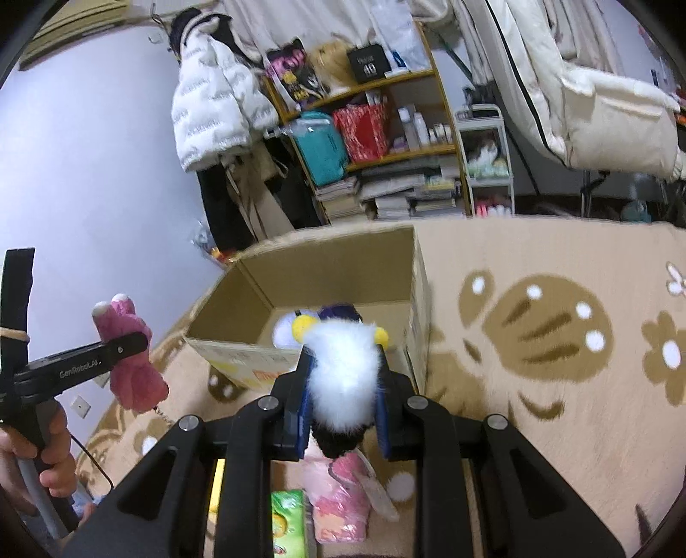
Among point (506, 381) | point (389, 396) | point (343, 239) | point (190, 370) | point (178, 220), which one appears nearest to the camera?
point (389, 396)

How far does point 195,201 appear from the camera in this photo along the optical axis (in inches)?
48.86

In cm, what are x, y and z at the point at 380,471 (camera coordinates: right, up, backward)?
(3.4, -16.8, -19.3)

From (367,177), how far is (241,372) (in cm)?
107.9

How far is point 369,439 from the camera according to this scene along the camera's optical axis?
0.222 metres

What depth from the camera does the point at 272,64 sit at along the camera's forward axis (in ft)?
2.573

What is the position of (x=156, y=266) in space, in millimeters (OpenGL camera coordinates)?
(-941, 91, -1101)

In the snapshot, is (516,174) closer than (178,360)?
No

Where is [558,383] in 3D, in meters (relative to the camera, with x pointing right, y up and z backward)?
(0.206, -0.094, -0.176)

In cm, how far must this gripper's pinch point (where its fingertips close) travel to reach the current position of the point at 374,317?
20.4

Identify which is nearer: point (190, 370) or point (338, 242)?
point (338, 242)

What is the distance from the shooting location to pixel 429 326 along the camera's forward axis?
0.974 feet

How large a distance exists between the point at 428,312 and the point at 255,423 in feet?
0.810

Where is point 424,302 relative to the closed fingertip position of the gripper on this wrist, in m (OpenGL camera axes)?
(0.079, 0.019, -0.122)

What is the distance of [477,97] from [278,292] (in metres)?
0.938

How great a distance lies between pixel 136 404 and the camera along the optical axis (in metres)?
0.173

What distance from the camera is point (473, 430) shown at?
65 mm

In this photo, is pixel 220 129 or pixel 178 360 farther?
pixel 220 129

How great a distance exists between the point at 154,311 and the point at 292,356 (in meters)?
1.288

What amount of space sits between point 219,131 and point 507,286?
3.295 ft

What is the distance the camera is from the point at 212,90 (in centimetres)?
73.1

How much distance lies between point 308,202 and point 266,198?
22.0 cm

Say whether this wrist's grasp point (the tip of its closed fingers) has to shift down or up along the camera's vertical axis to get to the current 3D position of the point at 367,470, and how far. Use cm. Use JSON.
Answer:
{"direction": "down", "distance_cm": 12.8}

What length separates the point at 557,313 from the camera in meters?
0.227

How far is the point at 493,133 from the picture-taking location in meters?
0.873

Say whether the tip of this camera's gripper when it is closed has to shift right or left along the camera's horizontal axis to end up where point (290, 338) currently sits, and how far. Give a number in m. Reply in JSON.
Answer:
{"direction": "left", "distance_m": 0.060}

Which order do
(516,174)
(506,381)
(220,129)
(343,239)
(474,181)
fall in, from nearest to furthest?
(506,381) < (343,239) < (220,129) < (474,181) < (516,174)
